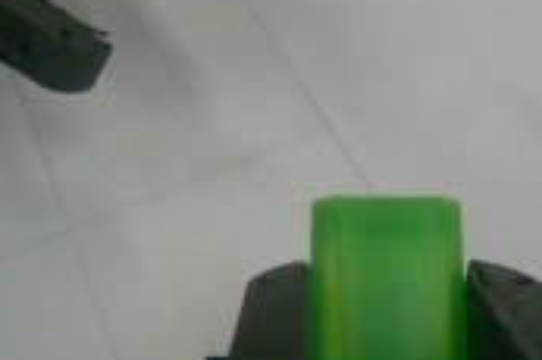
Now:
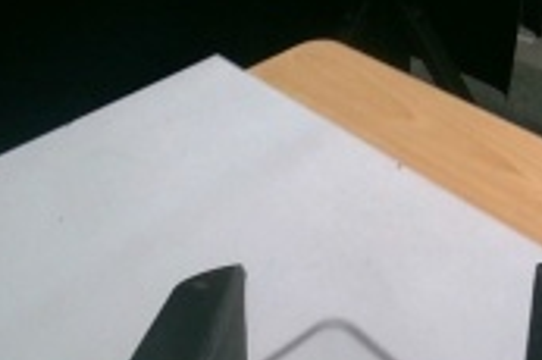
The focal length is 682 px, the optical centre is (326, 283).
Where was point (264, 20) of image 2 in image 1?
out of view
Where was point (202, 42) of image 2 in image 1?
out of view
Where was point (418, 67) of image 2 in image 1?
out of view
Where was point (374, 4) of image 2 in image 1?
out of view
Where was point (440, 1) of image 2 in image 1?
out of view
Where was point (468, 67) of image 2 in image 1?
out of view
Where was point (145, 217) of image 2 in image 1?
out of view
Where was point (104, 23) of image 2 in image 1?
out of view
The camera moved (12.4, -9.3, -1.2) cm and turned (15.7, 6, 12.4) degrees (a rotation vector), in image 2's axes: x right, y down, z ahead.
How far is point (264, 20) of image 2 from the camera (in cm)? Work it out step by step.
Match in image 1: out of view, so can't triangulate
Estimated depth ≈ 118.3 cm
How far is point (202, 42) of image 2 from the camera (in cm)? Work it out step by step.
Match in image 1: out of view, so can't triangulate
Estimated depth ≈ 110.1 cm
